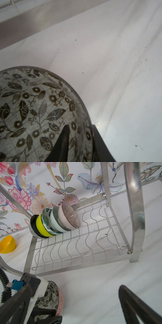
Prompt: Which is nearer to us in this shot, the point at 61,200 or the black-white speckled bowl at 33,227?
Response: the black-white speckled bowl at 33,227

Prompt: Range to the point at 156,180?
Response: Its depth is about 41.3 cm.

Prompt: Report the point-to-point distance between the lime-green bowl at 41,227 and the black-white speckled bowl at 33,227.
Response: I get 3.9 cm.

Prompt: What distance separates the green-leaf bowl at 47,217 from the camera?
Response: Somewhere near 38.8 cm.

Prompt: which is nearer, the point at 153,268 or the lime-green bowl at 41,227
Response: Looks like the point at 153,268.

